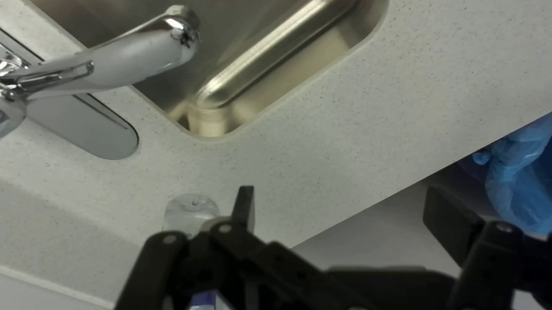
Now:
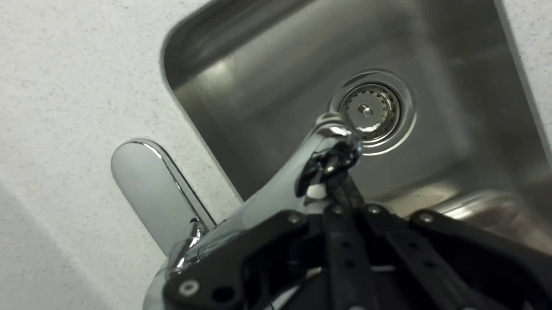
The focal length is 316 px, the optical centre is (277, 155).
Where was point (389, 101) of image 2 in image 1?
out of view
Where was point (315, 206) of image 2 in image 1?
moved
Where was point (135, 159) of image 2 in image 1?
out of view
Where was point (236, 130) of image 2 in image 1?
out of view
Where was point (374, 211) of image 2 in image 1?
on the gripper
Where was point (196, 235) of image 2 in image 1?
[0, 57]
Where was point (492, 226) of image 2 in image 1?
[346, 12]
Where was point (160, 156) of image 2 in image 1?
out of view
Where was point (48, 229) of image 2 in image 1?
out of view
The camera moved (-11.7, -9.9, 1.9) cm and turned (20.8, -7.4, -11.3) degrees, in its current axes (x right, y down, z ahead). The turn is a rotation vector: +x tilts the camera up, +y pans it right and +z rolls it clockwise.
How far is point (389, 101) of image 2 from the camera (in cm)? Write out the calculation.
Match in image 1: out of view, so can't triangulate
Depth: about 43.4 cm
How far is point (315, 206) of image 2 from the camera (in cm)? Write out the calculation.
Match in image 1: it moved, so can't triangulate
Depth: about 14.7 cm
